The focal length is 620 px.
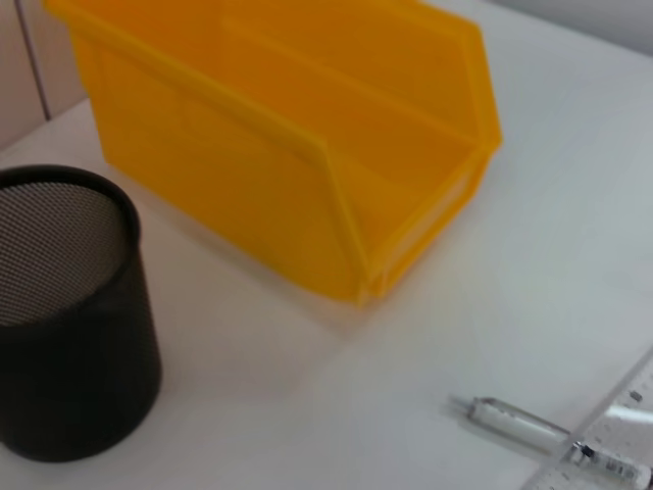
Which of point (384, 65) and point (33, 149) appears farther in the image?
point (33, 149)

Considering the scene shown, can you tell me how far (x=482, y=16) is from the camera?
1.973 ft

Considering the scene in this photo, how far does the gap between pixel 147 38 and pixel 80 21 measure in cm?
7.2

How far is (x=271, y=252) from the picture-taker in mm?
346

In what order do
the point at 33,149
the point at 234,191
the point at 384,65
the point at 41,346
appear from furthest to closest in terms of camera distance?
the point at 33,149 > the point at 384,65 > the point at 234,191 > the point at 41,346

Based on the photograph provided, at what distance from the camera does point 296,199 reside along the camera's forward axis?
29.3 centimetres

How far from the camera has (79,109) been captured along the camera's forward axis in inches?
17.96

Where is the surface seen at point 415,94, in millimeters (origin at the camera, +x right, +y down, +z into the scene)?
(57, -91, 370)

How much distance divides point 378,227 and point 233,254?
0.092 m

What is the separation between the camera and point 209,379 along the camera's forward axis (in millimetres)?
312

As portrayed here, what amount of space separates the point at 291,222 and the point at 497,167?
20.1cm

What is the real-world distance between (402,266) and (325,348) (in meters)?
0.059

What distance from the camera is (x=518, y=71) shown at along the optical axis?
53.8 centimetres

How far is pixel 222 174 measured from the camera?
32.4 cm

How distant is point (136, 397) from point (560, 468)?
19.8 cm

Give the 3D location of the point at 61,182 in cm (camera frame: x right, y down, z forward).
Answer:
(-10.7, -2.7, 26.0)

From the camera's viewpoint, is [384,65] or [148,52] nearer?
[148,52]

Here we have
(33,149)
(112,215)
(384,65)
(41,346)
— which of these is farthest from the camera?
(33,149)

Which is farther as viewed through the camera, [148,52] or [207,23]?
[207,23]

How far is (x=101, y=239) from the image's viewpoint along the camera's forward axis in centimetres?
27.3

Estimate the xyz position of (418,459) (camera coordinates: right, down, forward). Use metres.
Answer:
(0.046, 0.099, 0.293)

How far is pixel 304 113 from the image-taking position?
0.427 metres

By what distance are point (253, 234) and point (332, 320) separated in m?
0.065
